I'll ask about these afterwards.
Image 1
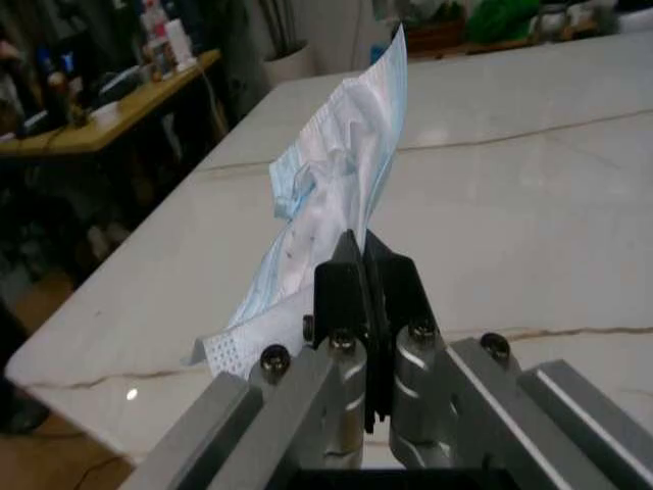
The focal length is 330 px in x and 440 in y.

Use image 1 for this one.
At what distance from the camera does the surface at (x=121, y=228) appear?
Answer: 76.4 in
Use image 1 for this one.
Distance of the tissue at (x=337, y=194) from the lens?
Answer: 6.2 in
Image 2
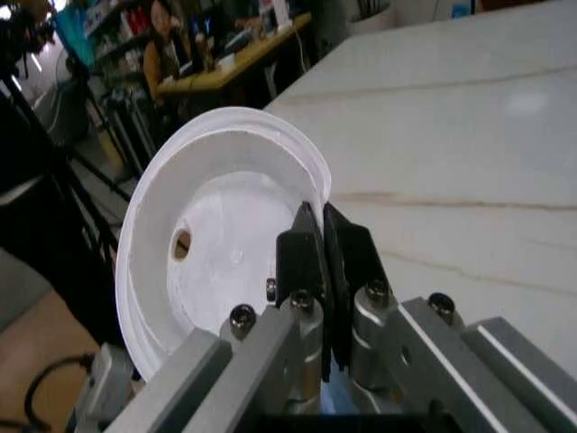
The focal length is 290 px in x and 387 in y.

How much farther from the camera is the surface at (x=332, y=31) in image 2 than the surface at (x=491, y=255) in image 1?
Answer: 105.7 in
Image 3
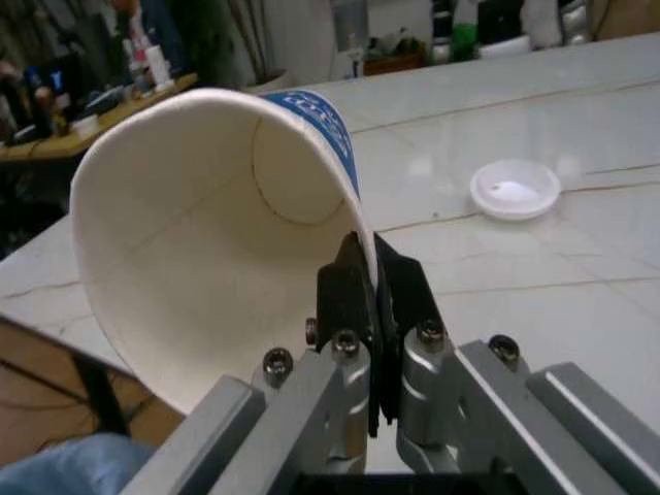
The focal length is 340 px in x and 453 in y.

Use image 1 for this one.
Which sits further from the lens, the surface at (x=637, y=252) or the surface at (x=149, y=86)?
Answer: The surface at (x=149, y=86)
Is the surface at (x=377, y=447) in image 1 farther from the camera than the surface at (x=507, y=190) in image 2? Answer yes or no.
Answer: No
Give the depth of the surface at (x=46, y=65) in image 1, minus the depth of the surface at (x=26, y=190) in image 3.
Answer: -23.6 in
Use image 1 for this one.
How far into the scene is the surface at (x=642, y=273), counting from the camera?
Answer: 12.3 in
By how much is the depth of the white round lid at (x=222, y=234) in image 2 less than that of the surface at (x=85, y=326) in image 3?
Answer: 11.2 in
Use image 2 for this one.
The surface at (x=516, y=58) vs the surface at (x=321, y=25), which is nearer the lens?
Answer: The surface at (x=516, y=58)
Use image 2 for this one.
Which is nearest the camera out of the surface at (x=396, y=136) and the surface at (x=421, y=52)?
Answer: The surface at (x=396, y=136)
